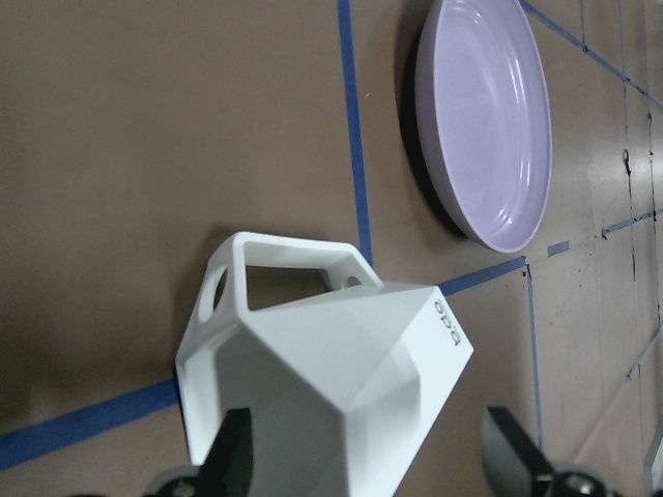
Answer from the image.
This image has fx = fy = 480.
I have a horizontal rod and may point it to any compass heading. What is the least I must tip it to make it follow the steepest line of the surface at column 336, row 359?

53 deg

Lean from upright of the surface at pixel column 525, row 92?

48 deg

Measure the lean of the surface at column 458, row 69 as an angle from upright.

88 deg

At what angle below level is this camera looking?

42 deg

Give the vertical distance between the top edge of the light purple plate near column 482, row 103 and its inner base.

2.2cm

